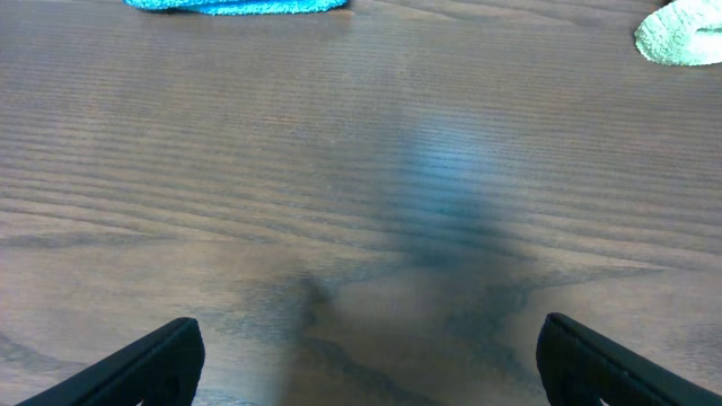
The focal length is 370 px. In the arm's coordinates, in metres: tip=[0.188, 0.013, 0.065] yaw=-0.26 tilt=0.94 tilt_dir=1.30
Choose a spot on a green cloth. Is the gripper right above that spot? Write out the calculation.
Green cloth: pixel (678, 34)
Spot straight below the gripper: (359, 358)
Offset right in the image ≈ 0.207 m
Offset up in the image ≈ 0.196 m
Image right, in the arm's axes = (cos(yaw), sin(yaw)) = (cos(-0.26), sin(-0.26)) = (0.966, -0.257)
Image up, in the arm's axes = (-sin(yaw), cos(yaw)) = (0.257, 0.966)
Move = offset right × image right + offset up × image up = 0.207 × (0.966, -0.257) + 0.196 × (0.257, 0.966) = (0.250, 0.136) m
Target = tip + move = (0.188, 0.013) + (0.250, 0.136) = (0.438, 0.149) m
Distance to move = √(0.250² + 0.136²) = 0.285 m
Lined up (within 0.02 m)? 0.285 ≥ 0.02, so no
